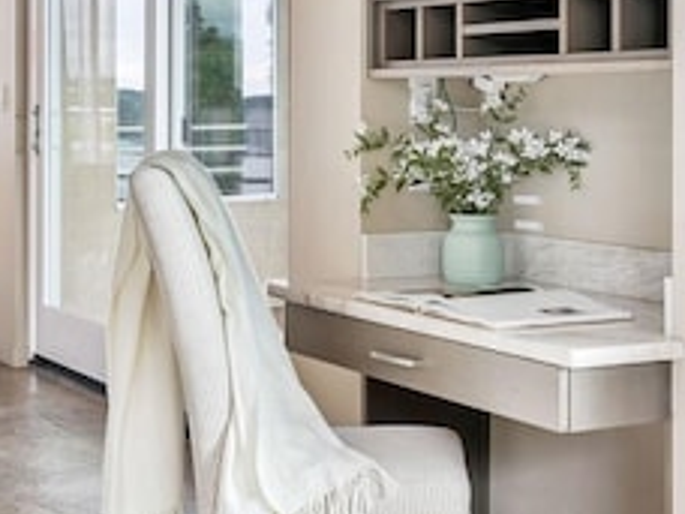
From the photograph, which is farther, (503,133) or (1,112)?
(1,112)

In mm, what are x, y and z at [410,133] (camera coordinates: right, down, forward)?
(154, -286, 3256)

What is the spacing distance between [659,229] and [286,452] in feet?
3.03

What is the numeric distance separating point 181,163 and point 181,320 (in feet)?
0.97

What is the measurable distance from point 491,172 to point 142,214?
0.84m

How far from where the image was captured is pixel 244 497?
241cm

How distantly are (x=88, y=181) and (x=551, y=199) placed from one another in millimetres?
2776

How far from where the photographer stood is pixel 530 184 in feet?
10.4

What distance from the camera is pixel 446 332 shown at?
2.61m

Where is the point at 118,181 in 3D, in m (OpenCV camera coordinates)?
(-0.86, -0.29, 5.29)

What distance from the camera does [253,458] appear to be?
7.92 feet

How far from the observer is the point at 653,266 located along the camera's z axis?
113 inches

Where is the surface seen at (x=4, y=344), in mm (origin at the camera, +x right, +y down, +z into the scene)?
(-1447, 378, 5912)

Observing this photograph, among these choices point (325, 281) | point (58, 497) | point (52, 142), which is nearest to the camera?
point (325, 281)

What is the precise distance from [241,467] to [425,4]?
113cm

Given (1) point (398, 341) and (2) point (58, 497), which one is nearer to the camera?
(1) point (398, 341)

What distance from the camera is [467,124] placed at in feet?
10.9

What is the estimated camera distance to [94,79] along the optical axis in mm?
5366

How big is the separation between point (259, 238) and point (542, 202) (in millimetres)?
1460

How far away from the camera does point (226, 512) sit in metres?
2.42

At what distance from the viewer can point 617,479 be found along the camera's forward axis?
2983 millimetres

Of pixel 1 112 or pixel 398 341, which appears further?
pixel 1 112

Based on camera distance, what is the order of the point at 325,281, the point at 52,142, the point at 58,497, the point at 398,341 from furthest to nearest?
the point at 52,142, the point at 58,497, the point at 325,281, the point at 398,341
